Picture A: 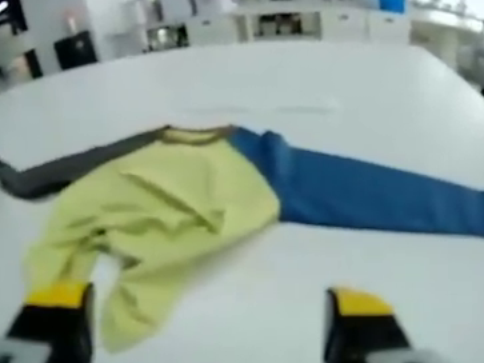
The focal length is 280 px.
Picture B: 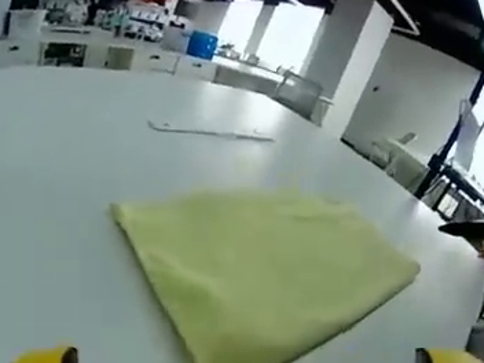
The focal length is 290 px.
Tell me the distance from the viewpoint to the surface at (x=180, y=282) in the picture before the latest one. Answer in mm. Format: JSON {"answer_mm": 259}
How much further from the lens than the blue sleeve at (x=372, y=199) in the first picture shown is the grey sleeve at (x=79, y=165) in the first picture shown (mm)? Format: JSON {"answer_mm": 118}
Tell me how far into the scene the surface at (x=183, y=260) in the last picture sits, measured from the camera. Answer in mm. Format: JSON {"answer_mm": 239}
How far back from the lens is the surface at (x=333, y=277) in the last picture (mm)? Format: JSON {"answer_mm": 291}
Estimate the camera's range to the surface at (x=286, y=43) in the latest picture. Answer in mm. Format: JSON {"answer_mm": 5870}
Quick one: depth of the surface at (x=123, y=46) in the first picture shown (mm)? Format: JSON {"answer_mm": 2625}
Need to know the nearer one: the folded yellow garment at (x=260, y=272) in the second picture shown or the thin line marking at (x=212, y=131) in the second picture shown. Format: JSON {"answer": "folded yellow garment"}
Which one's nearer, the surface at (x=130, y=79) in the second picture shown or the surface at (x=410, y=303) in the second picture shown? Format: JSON {"answer": "surface at (x=410, y=303) in the second picture shown"}
